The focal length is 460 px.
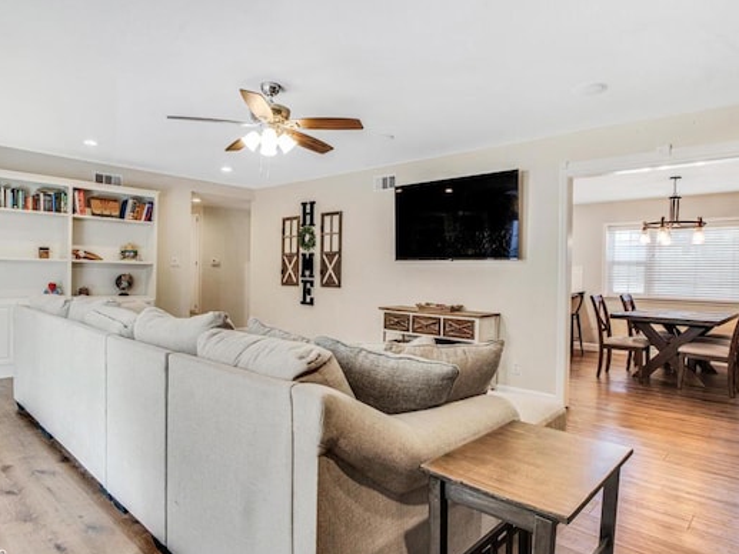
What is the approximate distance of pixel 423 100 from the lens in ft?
11.4

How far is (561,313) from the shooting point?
4.23 metres

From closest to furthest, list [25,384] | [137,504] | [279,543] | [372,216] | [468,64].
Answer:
[279,543] < [137,504] < [468,64] < [25,384] < [372,216]

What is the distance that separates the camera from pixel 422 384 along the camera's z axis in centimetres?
163

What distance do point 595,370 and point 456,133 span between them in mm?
3709

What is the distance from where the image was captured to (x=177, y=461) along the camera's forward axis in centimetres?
178

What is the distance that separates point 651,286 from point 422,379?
702 centimetres

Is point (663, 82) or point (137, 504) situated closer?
point (137, 504)

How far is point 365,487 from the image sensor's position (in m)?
1.36

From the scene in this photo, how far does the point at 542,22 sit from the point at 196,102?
2.48m

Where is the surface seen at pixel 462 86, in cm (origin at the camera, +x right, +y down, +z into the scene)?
(64, -133, 322)

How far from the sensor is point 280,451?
132cm

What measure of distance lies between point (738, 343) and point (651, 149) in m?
2.41

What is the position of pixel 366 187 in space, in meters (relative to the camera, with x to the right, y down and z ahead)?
(-0.04, -1.12, 5.76)

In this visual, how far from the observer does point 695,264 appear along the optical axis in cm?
687

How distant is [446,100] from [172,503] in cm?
311

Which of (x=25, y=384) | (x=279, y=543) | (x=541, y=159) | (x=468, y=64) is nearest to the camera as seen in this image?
(x=279, y=543)

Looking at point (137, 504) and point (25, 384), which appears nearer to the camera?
point (137, 504)

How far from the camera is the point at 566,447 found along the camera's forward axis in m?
1.48

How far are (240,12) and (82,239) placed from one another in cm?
428

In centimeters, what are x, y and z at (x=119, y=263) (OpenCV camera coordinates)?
(-309, -17, 561)

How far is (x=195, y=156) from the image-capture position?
5.24 metres

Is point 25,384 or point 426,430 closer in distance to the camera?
point 426,430
